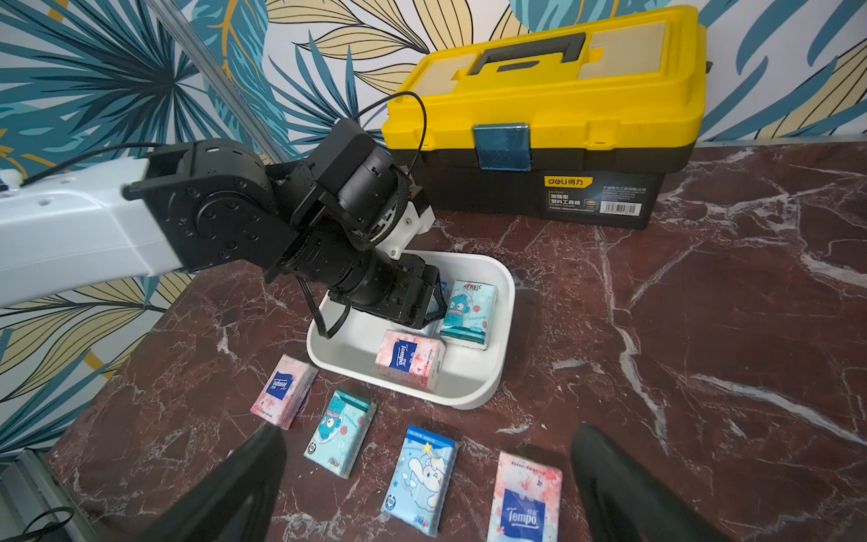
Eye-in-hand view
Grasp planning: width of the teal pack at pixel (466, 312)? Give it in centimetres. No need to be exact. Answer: 5 cm
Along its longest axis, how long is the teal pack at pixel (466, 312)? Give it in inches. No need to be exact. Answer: 3 in
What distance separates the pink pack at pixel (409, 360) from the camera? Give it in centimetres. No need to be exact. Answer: 36 cm
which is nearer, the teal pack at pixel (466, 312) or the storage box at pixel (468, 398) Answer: the storage box
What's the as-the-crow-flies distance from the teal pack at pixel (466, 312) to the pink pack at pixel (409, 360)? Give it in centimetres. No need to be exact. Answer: 8 cm
